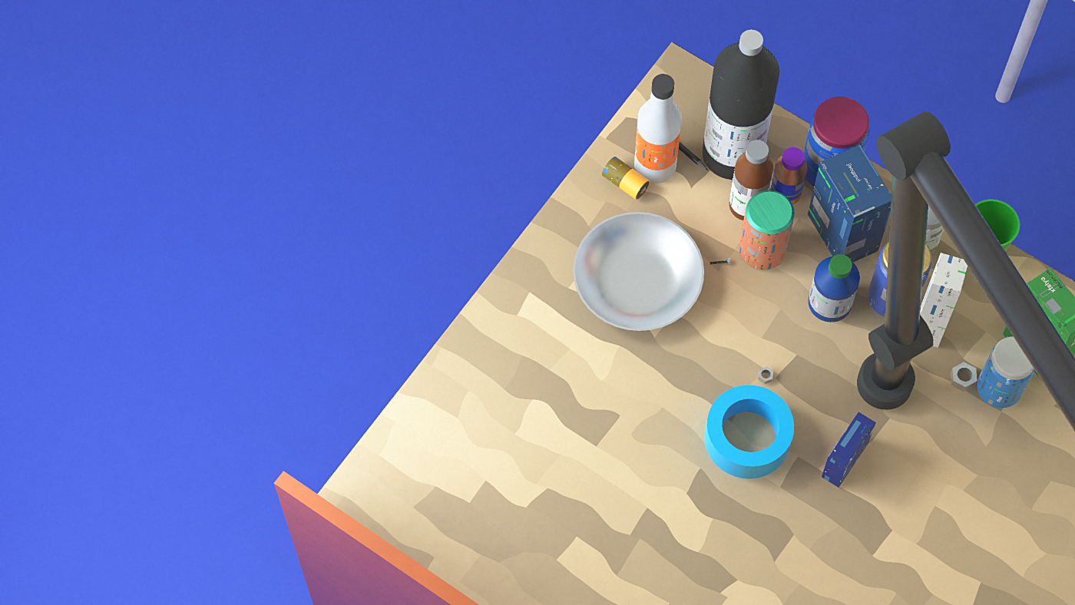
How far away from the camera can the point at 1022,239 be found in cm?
412.8

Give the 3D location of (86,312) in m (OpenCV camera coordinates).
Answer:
(-0.822, 0.017, 4.072)

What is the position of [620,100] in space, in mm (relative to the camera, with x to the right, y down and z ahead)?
(157, -385, 4251)

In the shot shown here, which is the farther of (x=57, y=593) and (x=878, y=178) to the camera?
(x=57, y=593)

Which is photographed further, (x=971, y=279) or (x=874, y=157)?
(x=874, y=157)

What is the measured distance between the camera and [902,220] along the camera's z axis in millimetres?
2648

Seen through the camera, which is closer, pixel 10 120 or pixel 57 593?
pixel 57 593

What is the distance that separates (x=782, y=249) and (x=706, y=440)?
0.292 metres

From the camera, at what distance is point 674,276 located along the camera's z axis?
10.191 feet

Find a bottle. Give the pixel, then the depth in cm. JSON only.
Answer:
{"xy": [739, 102], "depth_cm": 297.3}

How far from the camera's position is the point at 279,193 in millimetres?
4170

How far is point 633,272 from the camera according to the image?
10.203 ft

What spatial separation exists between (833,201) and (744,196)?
130 mm

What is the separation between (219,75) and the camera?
4.275 m

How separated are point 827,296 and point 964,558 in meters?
0.391

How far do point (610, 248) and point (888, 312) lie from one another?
1.496ft

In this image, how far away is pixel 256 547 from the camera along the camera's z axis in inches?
153.00

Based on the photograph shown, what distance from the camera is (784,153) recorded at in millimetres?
3071
